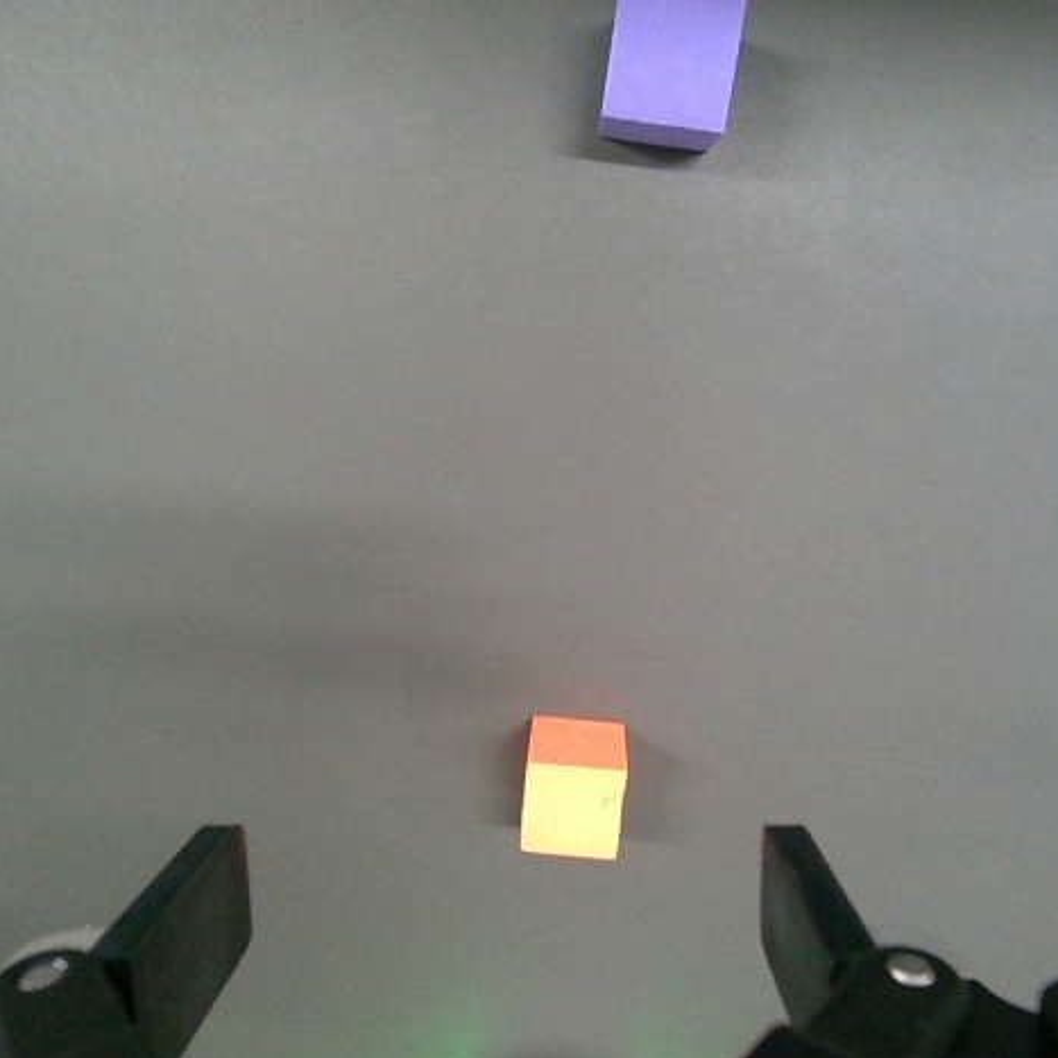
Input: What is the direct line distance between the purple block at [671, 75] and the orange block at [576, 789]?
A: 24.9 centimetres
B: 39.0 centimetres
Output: B: 39.0 centimetres
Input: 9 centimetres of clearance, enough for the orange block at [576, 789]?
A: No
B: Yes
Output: B: Yes
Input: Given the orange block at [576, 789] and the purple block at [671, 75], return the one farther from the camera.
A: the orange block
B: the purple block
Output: A: the orange block
